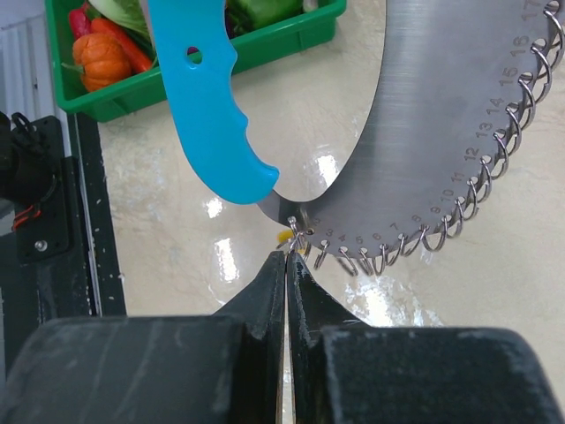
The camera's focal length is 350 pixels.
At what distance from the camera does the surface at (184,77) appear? 11.3 centimetres
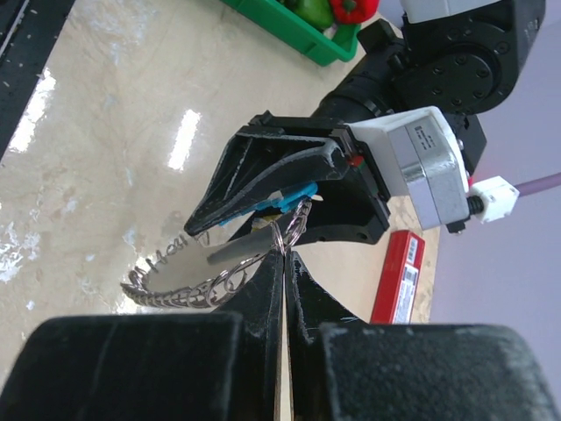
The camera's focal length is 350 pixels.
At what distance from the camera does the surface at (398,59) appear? 23.1 centimetres
